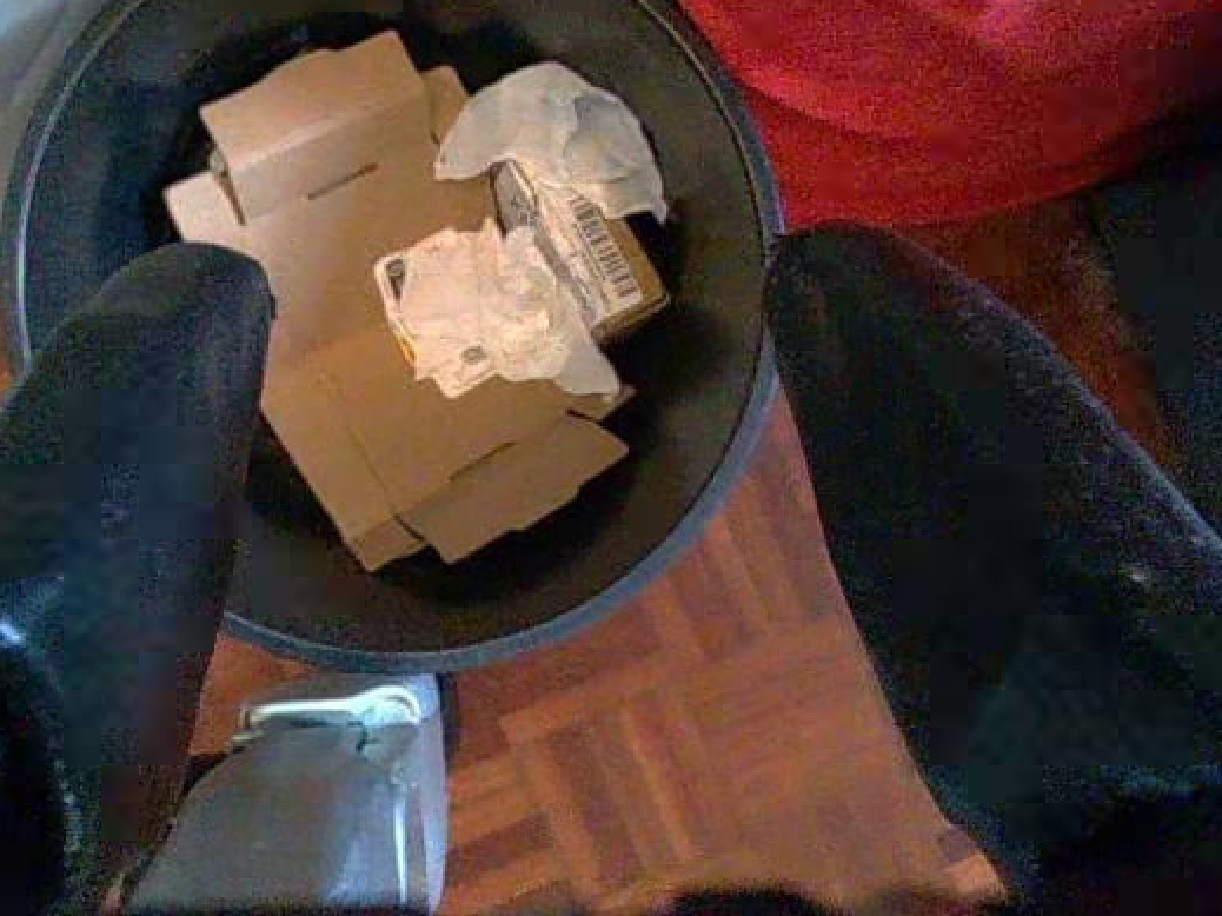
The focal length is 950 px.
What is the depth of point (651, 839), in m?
0.65
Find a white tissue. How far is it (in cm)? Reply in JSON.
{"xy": [545, 121], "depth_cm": 45.0}
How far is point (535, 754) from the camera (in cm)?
64.2
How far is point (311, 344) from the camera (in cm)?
50.1
